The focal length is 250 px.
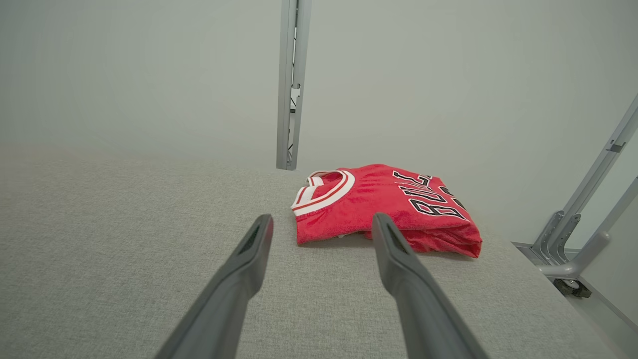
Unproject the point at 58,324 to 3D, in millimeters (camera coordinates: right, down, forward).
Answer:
(-202, 97, 181)

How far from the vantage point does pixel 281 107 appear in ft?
2.428

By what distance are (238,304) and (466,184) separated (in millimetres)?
942

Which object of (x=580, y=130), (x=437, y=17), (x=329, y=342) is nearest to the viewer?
(x=329, y=342)

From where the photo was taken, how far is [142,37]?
0.651 m

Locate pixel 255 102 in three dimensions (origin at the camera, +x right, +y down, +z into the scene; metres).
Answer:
(-0.186, -0.288, 0.730)

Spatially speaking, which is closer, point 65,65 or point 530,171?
point 65,65

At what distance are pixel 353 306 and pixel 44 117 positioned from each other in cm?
111.7

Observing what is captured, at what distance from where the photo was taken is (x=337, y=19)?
637 millimetres

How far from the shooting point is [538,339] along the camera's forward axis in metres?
0.235

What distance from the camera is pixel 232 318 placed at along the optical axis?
0.066 meters

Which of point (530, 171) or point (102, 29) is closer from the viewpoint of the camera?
point (102, 29)

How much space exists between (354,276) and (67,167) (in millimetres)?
490

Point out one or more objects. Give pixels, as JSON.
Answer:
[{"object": "garment", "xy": [384, 207]}]

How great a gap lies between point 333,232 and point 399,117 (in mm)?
594

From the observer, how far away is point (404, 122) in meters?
0.754

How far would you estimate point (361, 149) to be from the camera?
0.799 meters

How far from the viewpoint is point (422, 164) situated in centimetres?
81.5
